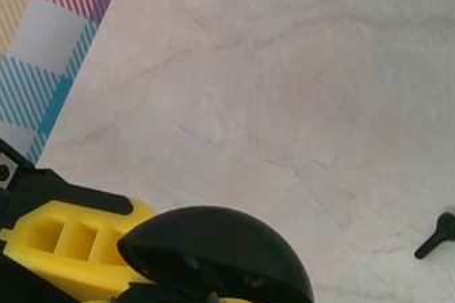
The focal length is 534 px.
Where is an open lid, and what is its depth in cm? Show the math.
Location: (224, 256)
Endpoints: (127, 233), (308, 276)
Span in the image = sqrt((308 - 127)^2 + (276 - 233)^2) = 186 px
Actual span: about 4.1 cm
Depth = focal length * actual span / span in the image = 534 * 4.1 / 186 = 11.8 cm
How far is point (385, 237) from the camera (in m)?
0.328
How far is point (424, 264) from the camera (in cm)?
30.7
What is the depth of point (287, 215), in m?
0.387
